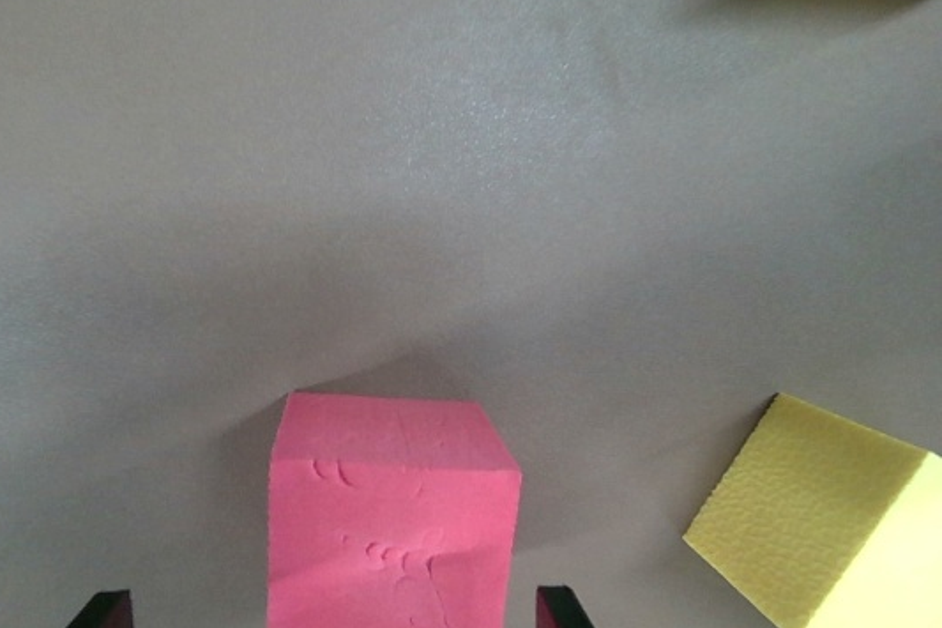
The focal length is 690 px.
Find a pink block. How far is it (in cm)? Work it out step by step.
Position in the image: (395, 490)
Opposite edges: (271, 533), (511, 542)
Apparent size = sqrt((511 - 271)^2 + (542 - 533)^2) = 240 px
Actual size ≈ 6.0 cm
Depth = focal length * actual size / apparent size = 690 * 6.0 / 240 = 17.2 cm
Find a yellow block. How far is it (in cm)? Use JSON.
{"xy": [819, 524], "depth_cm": 19.1}
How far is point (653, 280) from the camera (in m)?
0.219
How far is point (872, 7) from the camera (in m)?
0.204
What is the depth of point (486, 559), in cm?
17.3
